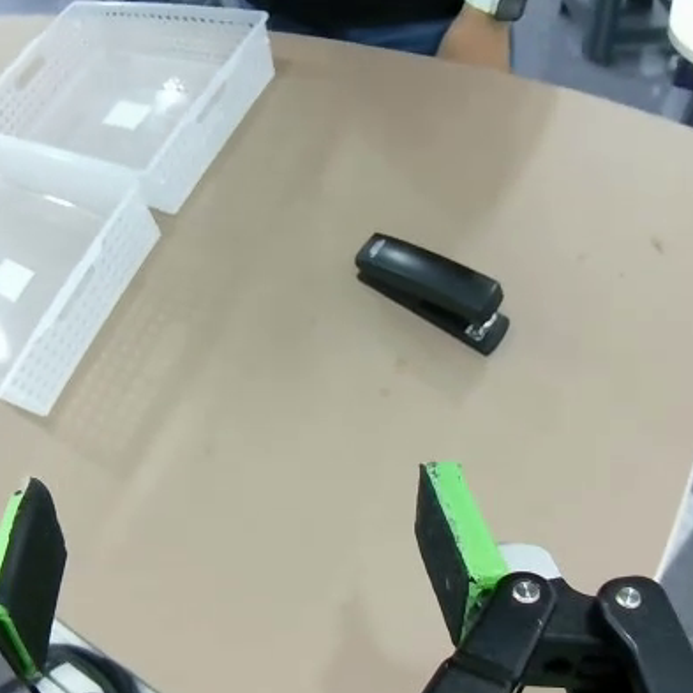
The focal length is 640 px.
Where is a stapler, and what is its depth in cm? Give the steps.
Location: (432, 295)
Endpoints: (365, 243), (506, 327)
Apparent span = √((506 - 365)² + (327 - 243)²) = 164 px
True span ≈ 11.8 cm
Distance from the camera = focal length · true span / apparent span = 640 · 11.8 / 164 = 46.0 cm
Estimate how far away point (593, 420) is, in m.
0.41
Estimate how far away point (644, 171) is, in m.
0.48
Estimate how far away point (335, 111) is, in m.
0.58
